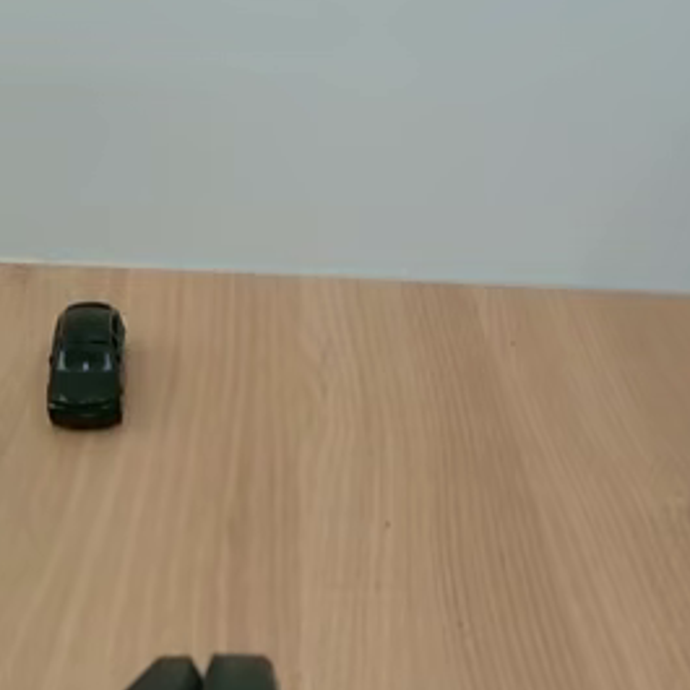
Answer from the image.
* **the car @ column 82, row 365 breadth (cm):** 2.7
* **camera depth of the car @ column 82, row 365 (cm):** 37.7
